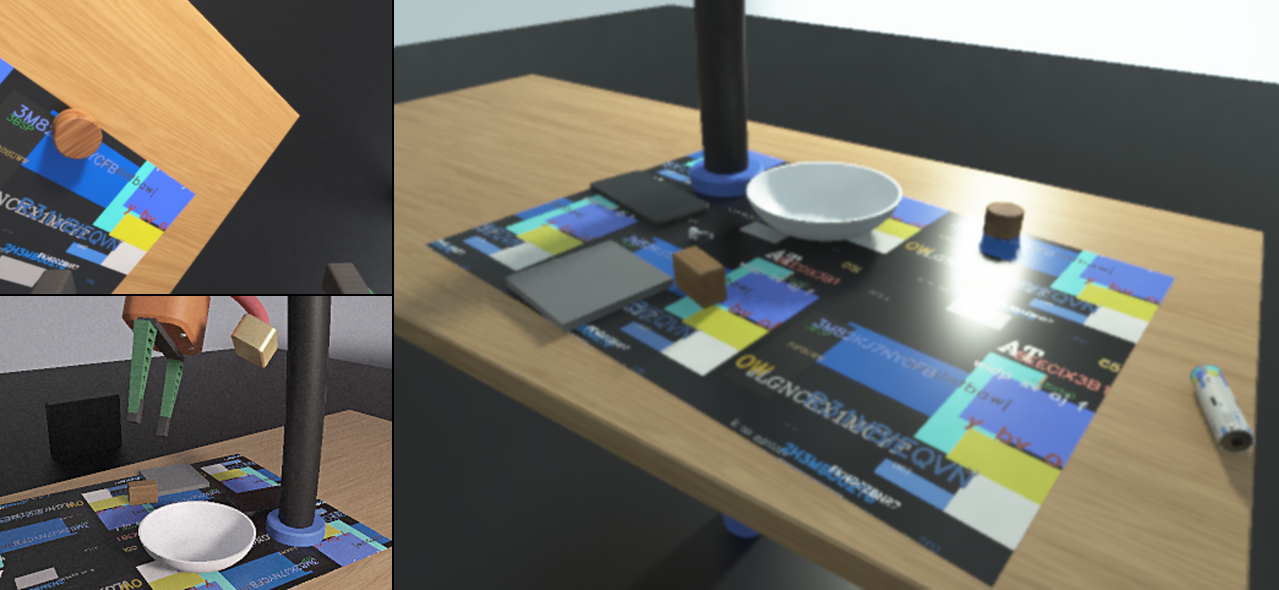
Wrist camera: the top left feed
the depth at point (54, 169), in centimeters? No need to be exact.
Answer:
32 cm.
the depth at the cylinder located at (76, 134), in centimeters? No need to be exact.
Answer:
29 cm.
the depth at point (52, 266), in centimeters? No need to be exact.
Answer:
36 cm.
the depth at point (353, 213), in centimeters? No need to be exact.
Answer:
184 cm.
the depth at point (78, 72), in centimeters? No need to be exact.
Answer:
30 cm.
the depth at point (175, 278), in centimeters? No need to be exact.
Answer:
46 cm.
